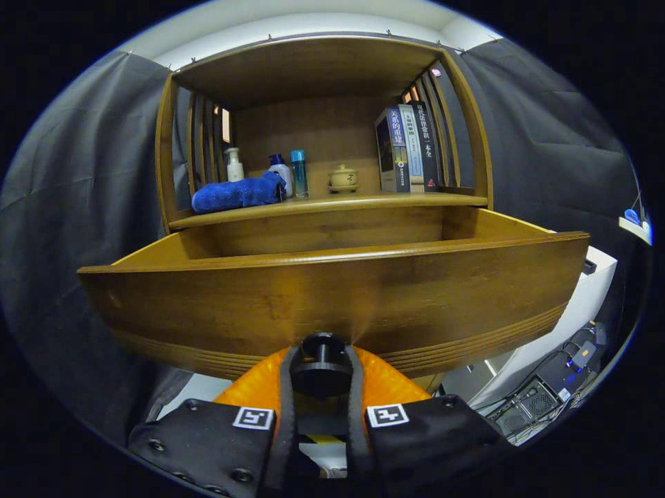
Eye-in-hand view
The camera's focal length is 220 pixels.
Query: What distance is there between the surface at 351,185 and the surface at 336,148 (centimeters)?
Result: 16.3
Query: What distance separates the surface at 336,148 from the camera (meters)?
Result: 0.624
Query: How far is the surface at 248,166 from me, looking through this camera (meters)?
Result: 0.647
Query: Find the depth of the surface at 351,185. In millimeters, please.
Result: 595
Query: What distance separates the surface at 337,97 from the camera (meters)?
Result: 0.554
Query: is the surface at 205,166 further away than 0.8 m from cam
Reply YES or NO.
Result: NO
